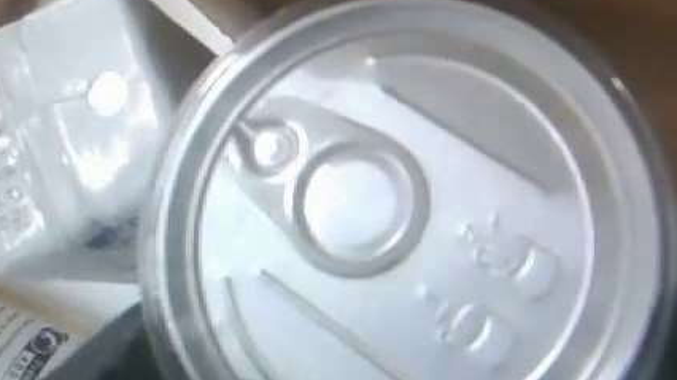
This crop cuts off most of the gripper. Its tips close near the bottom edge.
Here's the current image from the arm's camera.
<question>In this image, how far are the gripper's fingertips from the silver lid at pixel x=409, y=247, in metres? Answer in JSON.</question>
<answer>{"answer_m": 0.028}</answer>
